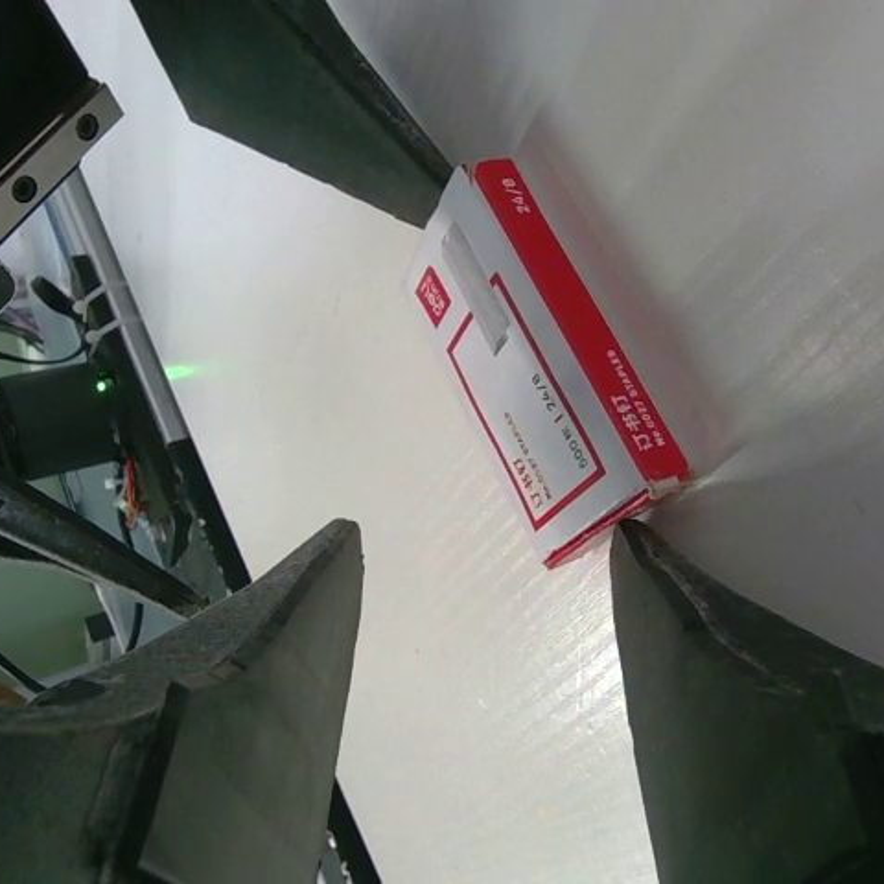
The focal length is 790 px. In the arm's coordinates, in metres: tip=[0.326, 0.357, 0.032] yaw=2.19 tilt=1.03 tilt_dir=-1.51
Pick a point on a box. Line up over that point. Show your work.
Box: at (588, 455)
Spot straight below the gripper: (525, 519)
Gap right in the picture: about 0.015 m
Gap up in the picture: about 0.019 m
Picture right, in the arm's axes = (cos(yaw), sin(yaw)) = (cos(2.19), sin(2.19)) = (-0.580, 0.814)
Picture up, in the arm's axes = (-sin(yaw), cos(yaw)) = (-0.814, -0.580)
Move = gap right * picture right + gap up * picture up = 0.015 * (-0.580, 0.814) + 0.019 * (-0.814, -0.580) = (-0.024, 0.001) m
New position = tip + move = (0.326, 0.357) + (-0.024, 0.001) = (0.302, 0.358) m
Distance to move = sqrt((-0.024)^2 + 0.001^2) = 0.024 m
Lined up before moving (within 0.02 m)? 0.024 >= 0.02, so no
